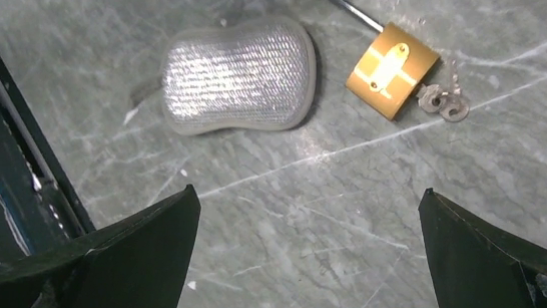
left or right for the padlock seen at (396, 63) right
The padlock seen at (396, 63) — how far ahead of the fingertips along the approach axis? 14 centimetres
